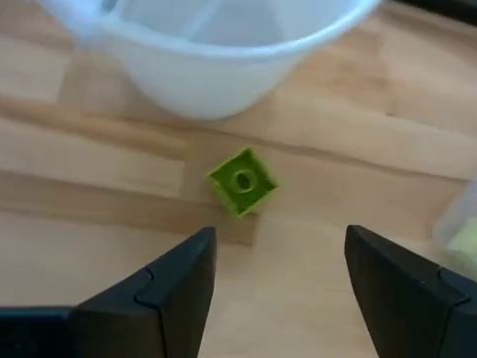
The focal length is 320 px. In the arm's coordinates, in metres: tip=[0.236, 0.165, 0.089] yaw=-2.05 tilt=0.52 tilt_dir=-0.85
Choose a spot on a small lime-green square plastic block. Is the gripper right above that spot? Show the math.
Small lime-green square plastic block: pixel (243, 183)
Spot straight below the gripper: (238, 232)
Error right in the image ≈ 0.000 m
Error up in the image ≈ 0.029 m
Image right, in the arm's axes = (cos(yaw), sin(yaw)) = (cos(-2.05), sin(-2.05)) = (-0.461, -0.887)
Image up, in the arm's axes = (-sin(yaw), cos(yaw)) = (0.887, -0.461)
Move = error right · image right + error up · image up = 0.000 · (-0.461, -0.887) + 0.029 · (0.887, -0.461) = (0.026, -0.013) m
Target = tip + move = (0.236, 0.165) + (0.026, -0.013) = (0.262, 0.152) m
Distance to move = √(0.026² + (-0.013)²) = 0.029 m
Lined up (within 0.02 m)? 0.029 ≥ 0.02, so no
